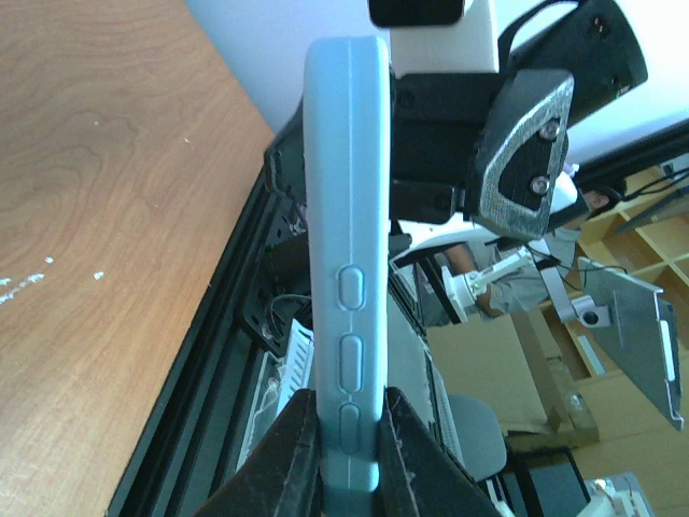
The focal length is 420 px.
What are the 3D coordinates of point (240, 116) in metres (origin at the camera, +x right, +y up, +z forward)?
(-0.137, 0.195, 0.572)

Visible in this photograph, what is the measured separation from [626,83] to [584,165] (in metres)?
0.554

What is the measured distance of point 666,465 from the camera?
2.742 metres

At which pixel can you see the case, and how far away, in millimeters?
[345, 194], 63 millimeters

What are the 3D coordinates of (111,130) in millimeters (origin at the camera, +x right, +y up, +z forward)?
(-187, 105, 340)

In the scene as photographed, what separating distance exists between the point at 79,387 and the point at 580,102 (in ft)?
1.057

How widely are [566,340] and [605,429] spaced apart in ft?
2.413

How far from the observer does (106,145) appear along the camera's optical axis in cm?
32.8

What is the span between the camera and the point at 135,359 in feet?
0.909

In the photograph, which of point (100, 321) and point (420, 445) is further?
point (100, 321)

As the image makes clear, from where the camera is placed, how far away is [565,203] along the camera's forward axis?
468 millimetres

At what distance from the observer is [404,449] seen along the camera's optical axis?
0.064 metres

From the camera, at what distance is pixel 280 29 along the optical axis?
60.4cm

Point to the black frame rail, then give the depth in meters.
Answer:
[216,357], 0.343 meters

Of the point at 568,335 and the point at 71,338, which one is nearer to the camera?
the point at 71,338

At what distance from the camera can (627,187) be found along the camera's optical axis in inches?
27.63

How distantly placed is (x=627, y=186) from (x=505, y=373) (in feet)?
9.172

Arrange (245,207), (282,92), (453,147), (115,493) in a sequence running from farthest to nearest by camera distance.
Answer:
(282,92)
(245,207)
(115,493)
(453,147)

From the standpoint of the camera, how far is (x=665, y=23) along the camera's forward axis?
57.7cm
